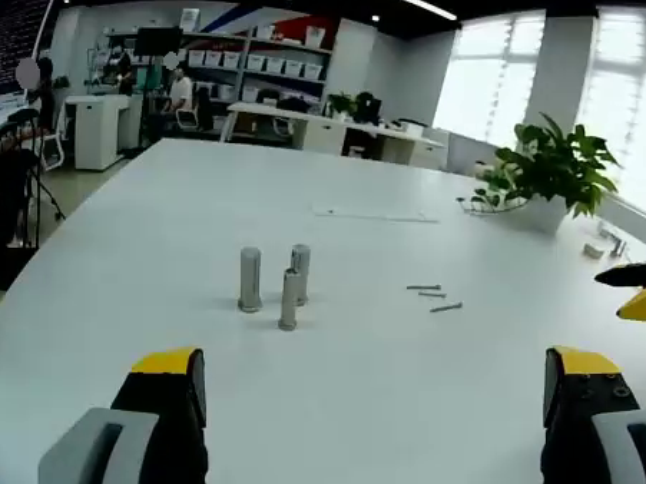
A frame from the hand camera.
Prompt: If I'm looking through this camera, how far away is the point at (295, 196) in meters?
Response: About 0.62 meters.

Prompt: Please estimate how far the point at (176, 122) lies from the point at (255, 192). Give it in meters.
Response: About 4.00 meters.

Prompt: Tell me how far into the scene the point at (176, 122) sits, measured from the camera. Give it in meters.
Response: About 3.71 meters.

